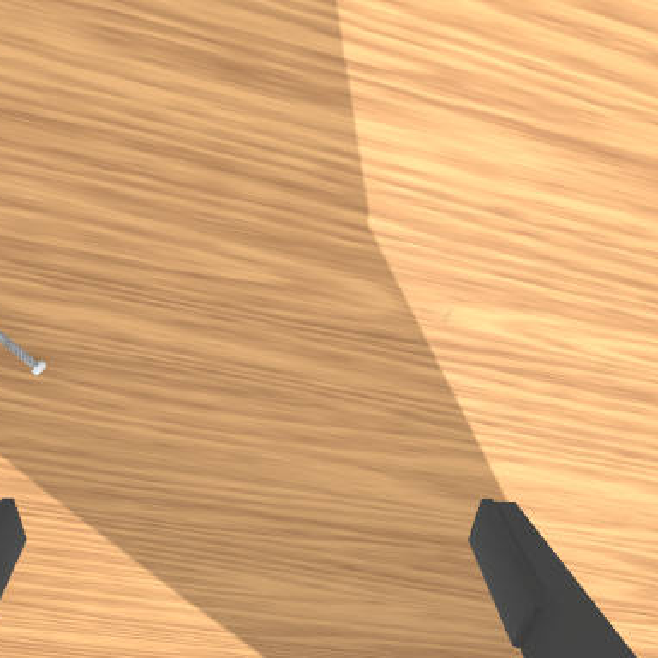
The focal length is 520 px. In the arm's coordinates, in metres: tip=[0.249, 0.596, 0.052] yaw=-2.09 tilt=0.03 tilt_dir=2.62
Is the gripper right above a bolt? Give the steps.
Bolt: at (14, 348)
Spot straight below the gripper: (251, 332)
Gap right in the image ≈ -0.074 m
Gap up in the image ≈ -0.005 m
Image right, in the arm's axes = (cos(yaw), sin(yaw)) = (cos(-2.09), sin(-2.09)) = (-0.496, -0.868)
Image up, in the arm's axes = (-sin(yaw), cos(yaw)) = (0.868, -0.496)
Move = gap right · image right + gap up · image up = -0.074 · (-0.496, -0.868) + (-0.005) · (0.868, -0.496) = (0.032, 0.067) m
New position = tip + move = (0.249, 0.596) + (0.032, 0.067) = (0.281, 0.663) m
Length of the move = √(0.032² + 0.067²) = 0.074 m
Lined up (within 0.02 m)? 0.074 ≥ 0.02, so no
